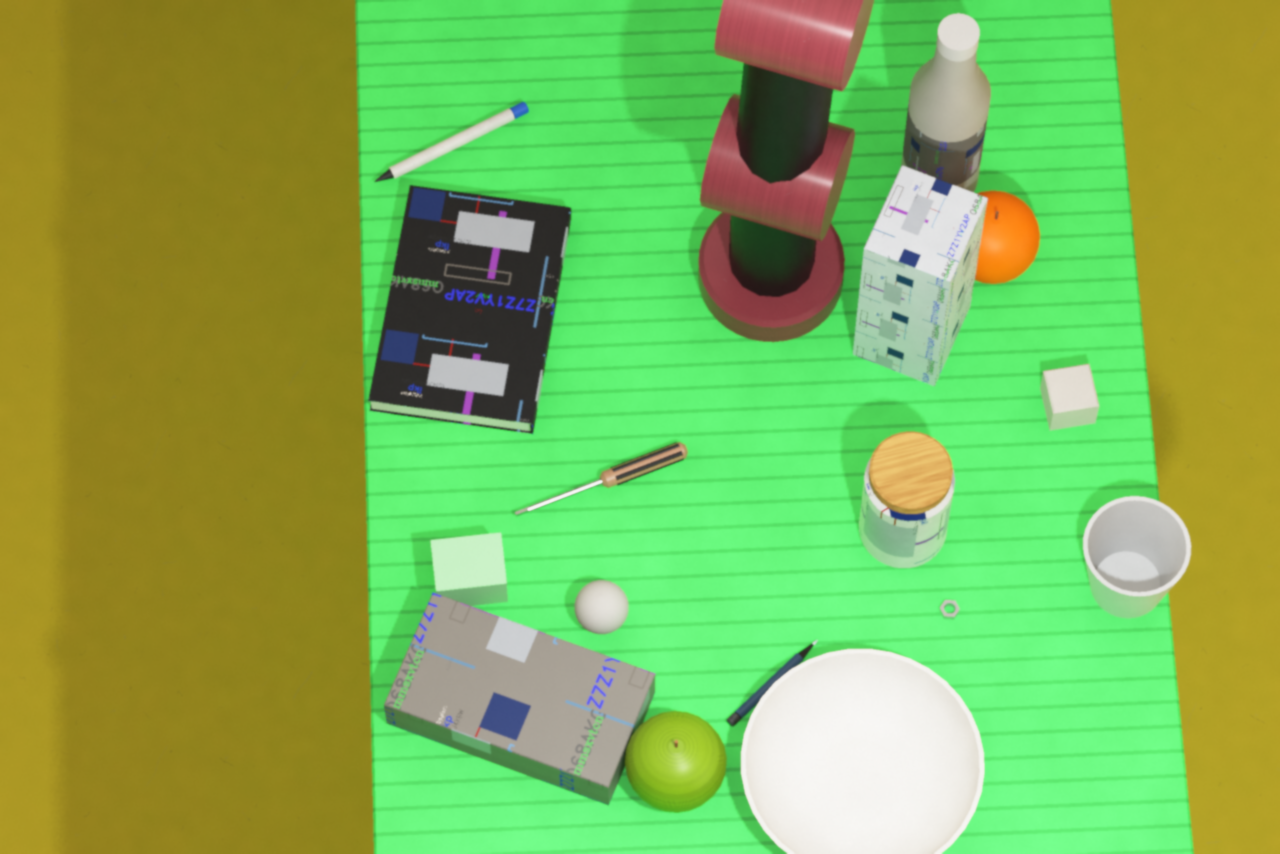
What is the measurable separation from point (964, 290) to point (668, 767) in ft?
1.402

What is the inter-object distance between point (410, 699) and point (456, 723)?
0.038 meters

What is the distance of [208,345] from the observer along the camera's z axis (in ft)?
13.729

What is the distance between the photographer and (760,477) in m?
3.362

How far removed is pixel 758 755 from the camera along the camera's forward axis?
3.245m

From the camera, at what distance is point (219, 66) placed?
4.300 m

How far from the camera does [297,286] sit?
4.208 meters

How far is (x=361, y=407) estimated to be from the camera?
13.647 ft

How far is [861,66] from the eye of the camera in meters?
3.499

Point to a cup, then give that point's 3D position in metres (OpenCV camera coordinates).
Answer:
[1134, 555], at (0.365, 0.095, 3.333)

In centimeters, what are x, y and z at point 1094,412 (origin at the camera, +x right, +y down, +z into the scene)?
(33.8, -1.1, 335.9)

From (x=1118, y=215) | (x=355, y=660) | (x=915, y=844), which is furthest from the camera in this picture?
(x=355, y=660)

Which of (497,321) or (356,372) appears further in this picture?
(356,372)

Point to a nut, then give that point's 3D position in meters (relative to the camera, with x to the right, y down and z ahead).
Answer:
[951, 604], at (0.229, 0.131, 3.318)

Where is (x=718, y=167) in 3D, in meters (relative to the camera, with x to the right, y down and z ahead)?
(0.056, -0.185, 3.221)

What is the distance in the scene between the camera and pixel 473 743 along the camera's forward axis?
10.658 ft

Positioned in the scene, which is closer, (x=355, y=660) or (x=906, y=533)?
(x=906, y=533)

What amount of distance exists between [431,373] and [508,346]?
6.1cm

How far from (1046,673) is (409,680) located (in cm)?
46.6
